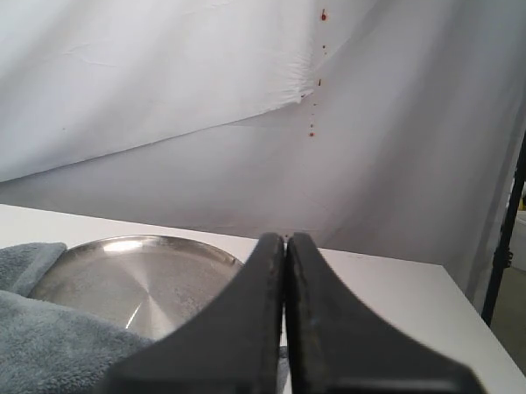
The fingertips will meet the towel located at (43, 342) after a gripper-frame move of 6.6 inches left, 6.0 inches down and 5.8 inches forward.
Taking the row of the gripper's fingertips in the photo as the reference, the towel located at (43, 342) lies below it.
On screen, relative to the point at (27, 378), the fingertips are higher.
